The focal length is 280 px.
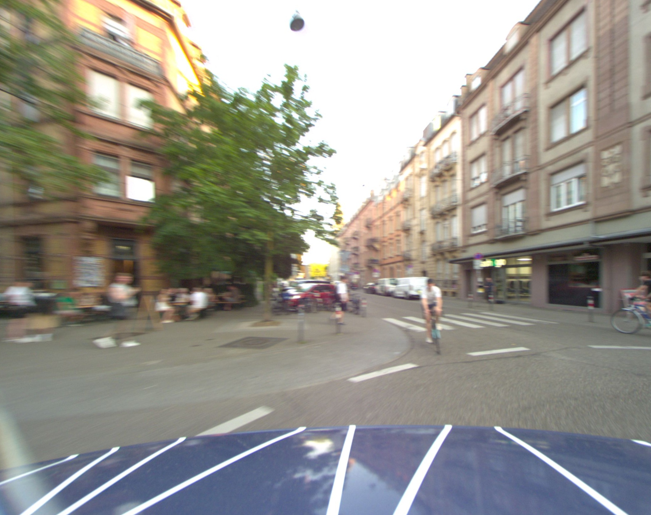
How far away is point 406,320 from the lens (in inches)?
483

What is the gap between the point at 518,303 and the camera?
15783 millimetres

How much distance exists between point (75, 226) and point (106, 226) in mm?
1332

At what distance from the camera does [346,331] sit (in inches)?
373

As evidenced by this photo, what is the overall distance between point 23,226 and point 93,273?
3803 mm

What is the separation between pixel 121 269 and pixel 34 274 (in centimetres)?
898

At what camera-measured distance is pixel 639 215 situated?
1003 centimetres

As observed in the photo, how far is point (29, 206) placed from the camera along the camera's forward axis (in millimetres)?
14874

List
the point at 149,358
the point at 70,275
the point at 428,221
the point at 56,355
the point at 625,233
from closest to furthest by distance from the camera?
1. the point at 149,358
2. the point at 56,355
3. the point at 625,233
4. the point at 70,275
5. the point at 428,221

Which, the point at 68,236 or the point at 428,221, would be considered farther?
the point at 428,221

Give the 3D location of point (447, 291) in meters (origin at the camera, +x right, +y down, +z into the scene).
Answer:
(11.03, 2.99, 24.06)

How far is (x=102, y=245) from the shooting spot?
48.1 feet

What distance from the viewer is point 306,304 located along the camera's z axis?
1455 cm

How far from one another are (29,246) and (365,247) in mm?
46220

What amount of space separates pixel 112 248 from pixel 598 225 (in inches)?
898

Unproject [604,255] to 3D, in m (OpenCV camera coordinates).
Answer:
(12.06, -0.13, 11.06)

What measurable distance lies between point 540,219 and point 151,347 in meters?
18.3

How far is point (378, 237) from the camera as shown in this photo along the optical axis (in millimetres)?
46326

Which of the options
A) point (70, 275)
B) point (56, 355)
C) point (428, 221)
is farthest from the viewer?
point (428, 221)

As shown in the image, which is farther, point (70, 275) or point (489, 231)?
point (489, 231)

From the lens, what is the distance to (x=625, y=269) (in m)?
10.3

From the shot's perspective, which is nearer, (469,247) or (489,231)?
(489,231)

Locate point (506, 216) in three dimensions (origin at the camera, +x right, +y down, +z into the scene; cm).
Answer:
(1196, -270, 1773)
